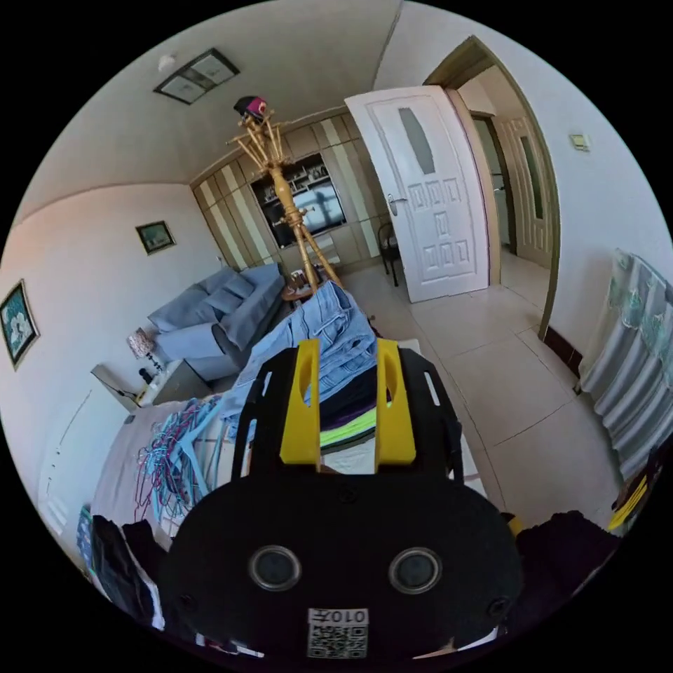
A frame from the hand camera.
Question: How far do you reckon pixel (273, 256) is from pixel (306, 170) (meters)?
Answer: About 2.034 m.

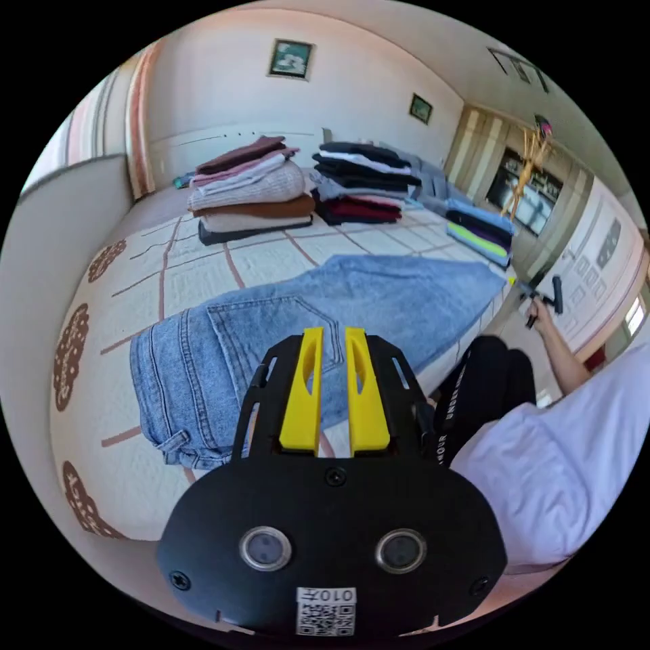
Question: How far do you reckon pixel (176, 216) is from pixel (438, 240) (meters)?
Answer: About 1.509 m.

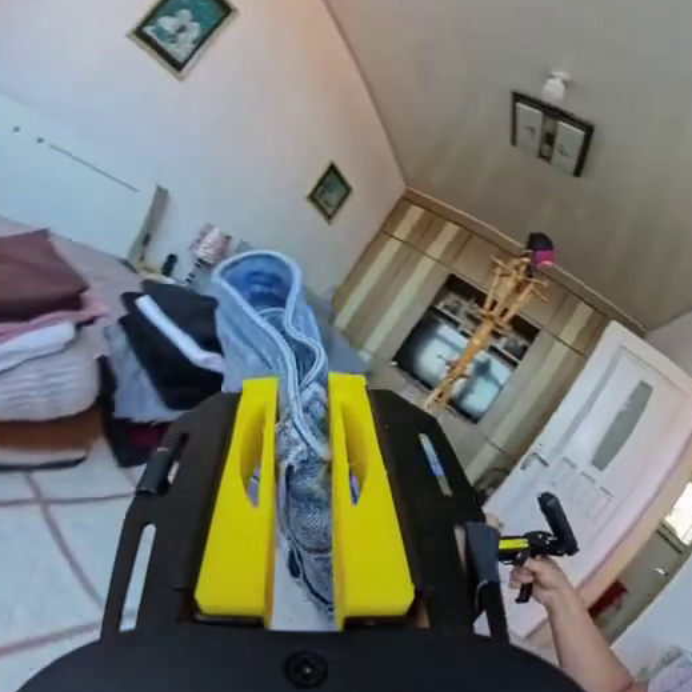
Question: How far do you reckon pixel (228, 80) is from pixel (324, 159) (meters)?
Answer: About 1.583 m.

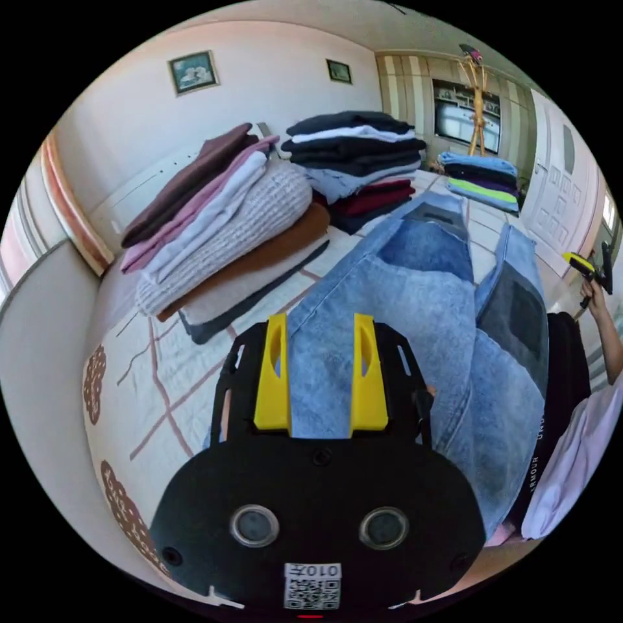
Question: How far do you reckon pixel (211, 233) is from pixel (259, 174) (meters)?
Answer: About 0.137 m.

